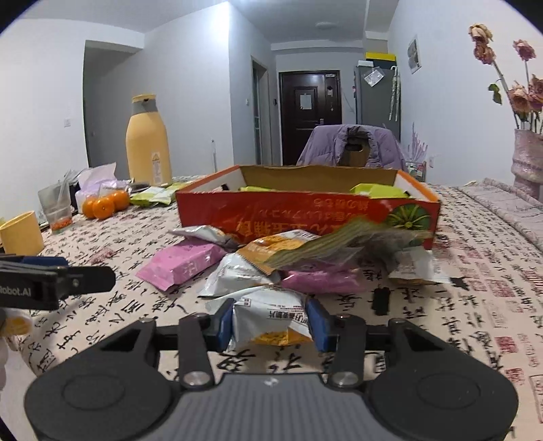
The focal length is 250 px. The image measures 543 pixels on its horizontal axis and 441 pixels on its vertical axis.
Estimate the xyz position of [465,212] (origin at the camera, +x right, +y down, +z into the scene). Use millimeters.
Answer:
(403, -69, 413)

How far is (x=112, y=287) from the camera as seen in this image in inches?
6.15

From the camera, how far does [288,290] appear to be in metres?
0.149

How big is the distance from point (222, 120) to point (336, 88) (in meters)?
2.642

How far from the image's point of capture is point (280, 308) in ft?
0.434

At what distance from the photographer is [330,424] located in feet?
0.134

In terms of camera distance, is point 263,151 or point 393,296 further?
point 263,151

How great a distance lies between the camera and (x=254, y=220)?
29.7cm

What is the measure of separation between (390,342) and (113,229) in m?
0.465

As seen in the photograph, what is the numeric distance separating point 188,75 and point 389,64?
2.490 metres

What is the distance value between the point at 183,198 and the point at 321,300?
8.42 inches

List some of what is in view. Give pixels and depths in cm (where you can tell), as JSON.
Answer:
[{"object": "open red cardboard box", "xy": [305, 210], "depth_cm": 27.4}, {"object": "yellow cup", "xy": [22, 232]}]

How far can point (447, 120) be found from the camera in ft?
3.998

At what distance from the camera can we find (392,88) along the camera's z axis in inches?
93.11

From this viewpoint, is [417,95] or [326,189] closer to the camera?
[326,189]

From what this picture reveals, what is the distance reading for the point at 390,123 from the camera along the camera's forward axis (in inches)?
101.75

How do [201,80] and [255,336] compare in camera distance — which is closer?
[255,336]

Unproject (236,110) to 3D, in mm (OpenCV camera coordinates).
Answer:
(-440, -1637, 2731)
